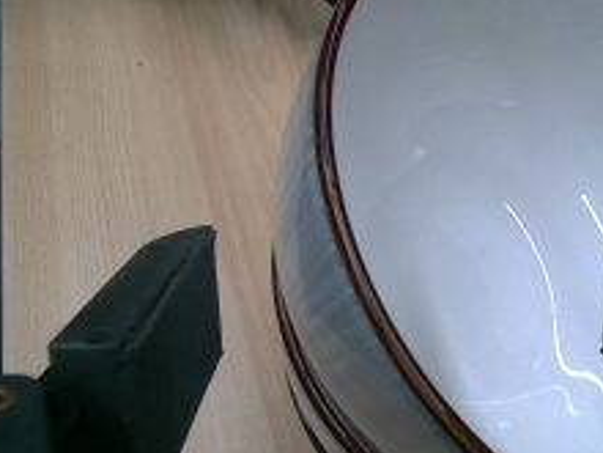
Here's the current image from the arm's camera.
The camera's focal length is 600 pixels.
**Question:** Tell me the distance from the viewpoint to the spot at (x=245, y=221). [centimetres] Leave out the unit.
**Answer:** 24.7

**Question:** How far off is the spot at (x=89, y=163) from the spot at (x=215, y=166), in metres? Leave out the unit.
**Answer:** 0.055

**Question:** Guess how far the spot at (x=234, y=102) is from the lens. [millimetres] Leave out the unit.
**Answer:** 287

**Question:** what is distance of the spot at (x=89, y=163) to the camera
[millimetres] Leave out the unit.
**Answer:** 270

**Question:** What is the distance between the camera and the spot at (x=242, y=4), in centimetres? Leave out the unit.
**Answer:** 33.1

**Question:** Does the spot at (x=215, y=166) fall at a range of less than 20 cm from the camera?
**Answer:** no

